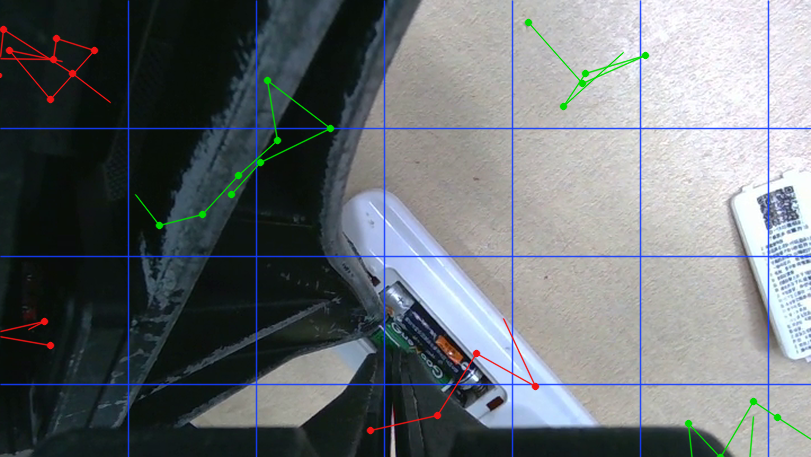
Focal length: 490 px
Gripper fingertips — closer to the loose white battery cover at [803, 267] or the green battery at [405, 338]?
My pick is the green battery.
